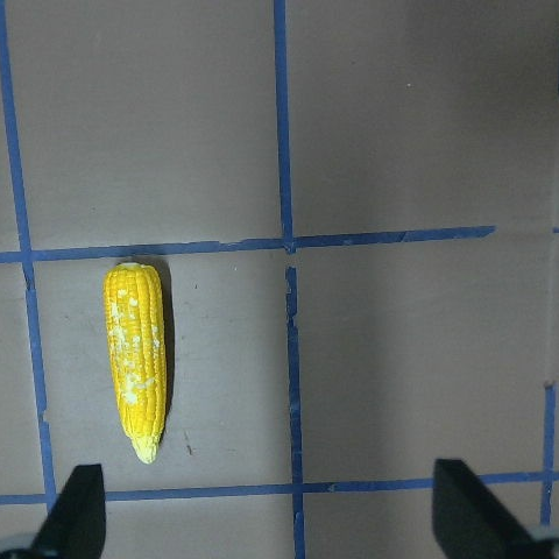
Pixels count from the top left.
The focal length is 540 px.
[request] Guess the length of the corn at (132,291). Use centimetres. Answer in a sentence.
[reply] The span of the corn at (132,291) along its longest direction is 18.0 centimetres.
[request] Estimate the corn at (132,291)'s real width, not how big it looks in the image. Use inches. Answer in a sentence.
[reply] Side to side, the width of the corn at (132,291) is about 1.8 inches.
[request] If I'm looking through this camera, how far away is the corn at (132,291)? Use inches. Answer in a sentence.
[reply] Relative to the camera, the corn at (132,291) sits at a depth of 17.4 inches.
